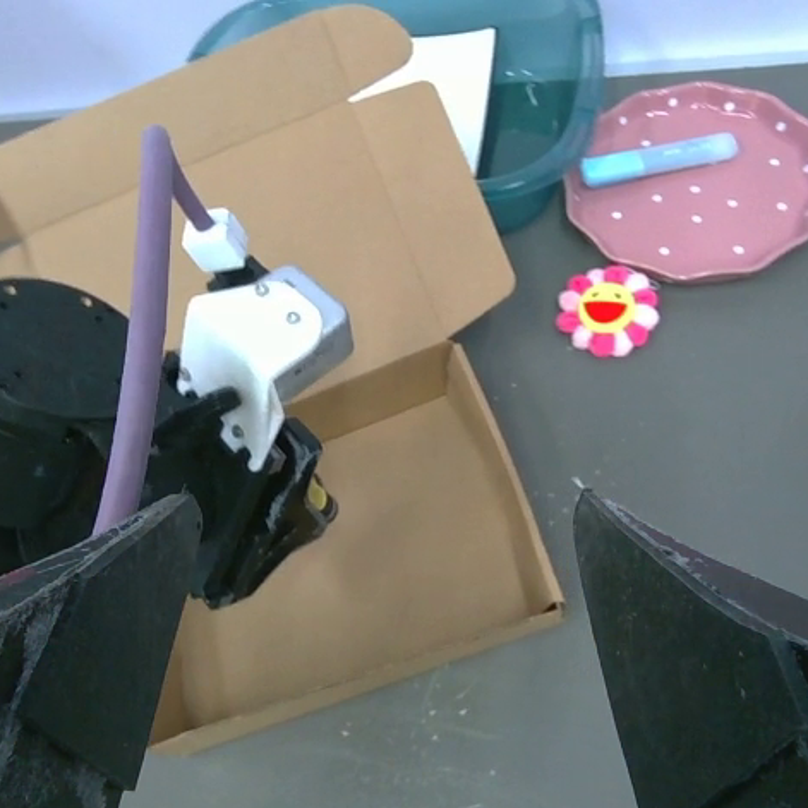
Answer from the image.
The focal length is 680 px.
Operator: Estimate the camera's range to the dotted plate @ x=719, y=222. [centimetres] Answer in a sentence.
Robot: The dotted plate @ x=719, y=222 is at a depth of 50.6 centimetres.
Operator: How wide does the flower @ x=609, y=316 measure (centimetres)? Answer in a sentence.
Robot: In reality, the flower @ x=609, y=316 is 6.7 centimetres wide.
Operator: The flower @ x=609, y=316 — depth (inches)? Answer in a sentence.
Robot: From where the picture was taken, the flower @ x=609, y=316 is about 19.0 inches away.
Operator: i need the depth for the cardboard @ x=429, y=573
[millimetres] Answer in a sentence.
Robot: Relative to the camera, the cardboard @ x=429, y=573 sits at a depth of 447 millimetres.
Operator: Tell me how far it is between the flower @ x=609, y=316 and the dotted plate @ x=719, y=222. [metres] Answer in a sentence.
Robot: The dotted plate @ x=719, y=222 lies at a distance from the flower @ x=609, y=316 of about 0.121 metres.
